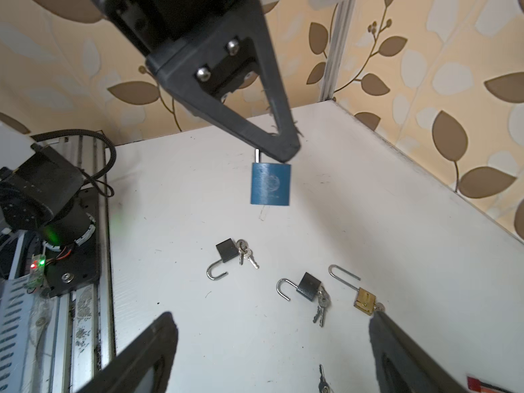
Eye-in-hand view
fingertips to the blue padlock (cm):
7.5
